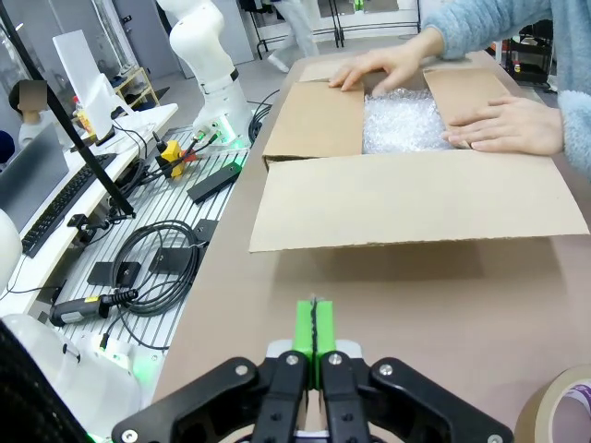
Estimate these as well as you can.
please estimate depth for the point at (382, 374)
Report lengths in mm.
Around 98 millimeters.

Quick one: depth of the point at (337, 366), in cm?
The point at (337, 366) sits about 10.5 centimeters away.

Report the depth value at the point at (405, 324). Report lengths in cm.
32.1 centimeters from the camera.

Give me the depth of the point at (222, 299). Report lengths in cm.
The depth is 39.6 centimeters.

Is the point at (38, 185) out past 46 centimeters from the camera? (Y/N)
Y.

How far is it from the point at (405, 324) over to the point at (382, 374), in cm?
Around 24.5 centimeters.

